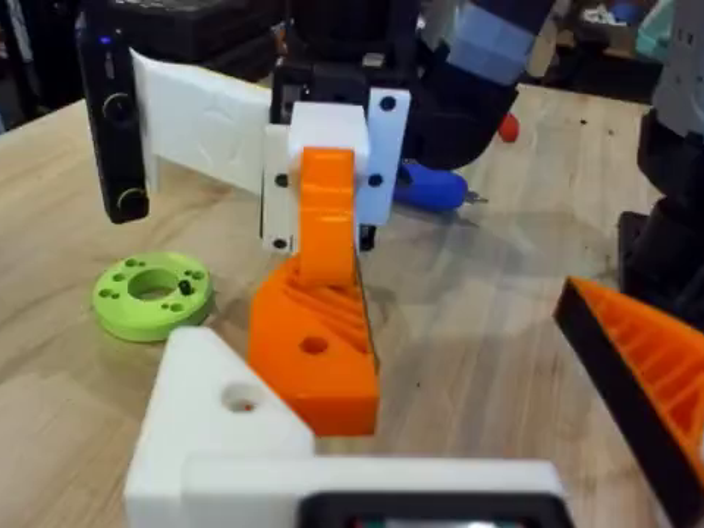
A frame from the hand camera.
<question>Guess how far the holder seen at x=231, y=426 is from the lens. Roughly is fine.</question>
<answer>~5 inches</answer>
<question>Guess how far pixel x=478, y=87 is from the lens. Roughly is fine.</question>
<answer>~13 inches</answer>
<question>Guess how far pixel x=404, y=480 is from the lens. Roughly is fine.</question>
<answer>~4 inches</answer>
